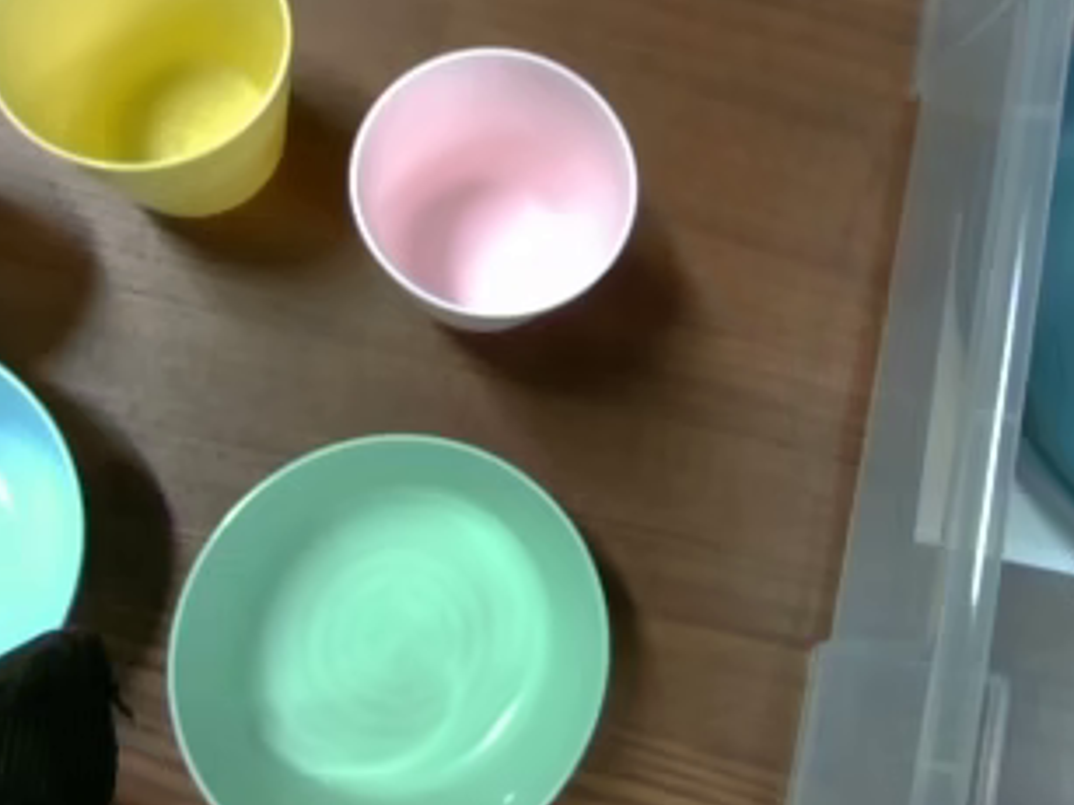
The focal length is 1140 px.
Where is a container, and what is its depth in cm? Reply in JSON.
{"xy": [949, 526], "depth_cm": 26.9}
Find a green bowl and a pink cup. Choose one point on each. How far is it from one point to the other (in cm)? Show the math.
Green bowl: pixel (393, 656), depth ≈ 35.3 cm
Pink cup: pixel (491, 180), depth ≈ 38.2 cm
Difference across the image ≈ 15.3 cm
Depth difference = 38.2 - 35.3 = 2.9 cm
Distance = √(difference across the image² + depth difference²) = √(15.3² + 2.9²) = 15.6 cm
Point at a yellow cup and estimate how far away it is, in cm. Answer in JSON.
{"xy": [145, 50], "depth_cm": 35.8}
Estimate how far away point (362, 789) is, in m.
0.341
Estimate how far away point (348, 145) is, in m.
0.386
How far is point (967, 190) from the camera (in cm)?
32.4
